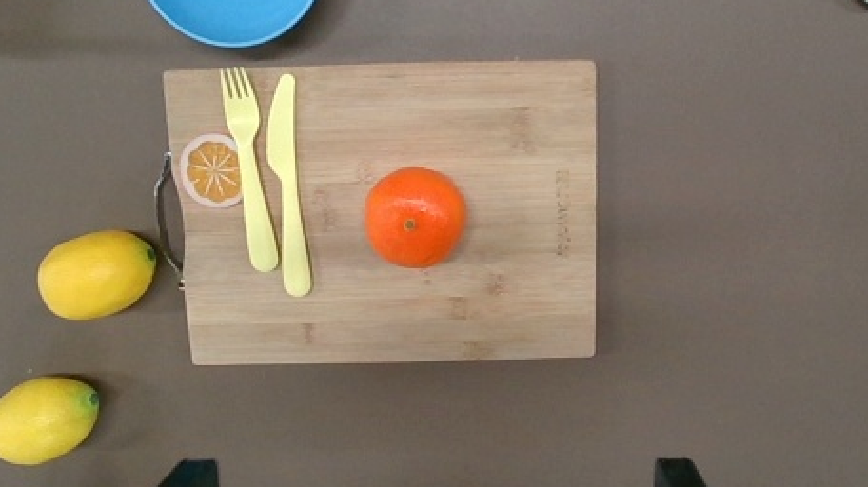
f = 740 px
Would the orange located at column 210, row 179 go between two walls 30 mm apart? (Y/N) N
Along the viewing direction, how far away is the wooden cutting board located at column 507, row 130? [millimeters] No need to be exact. Approximately 565 mm
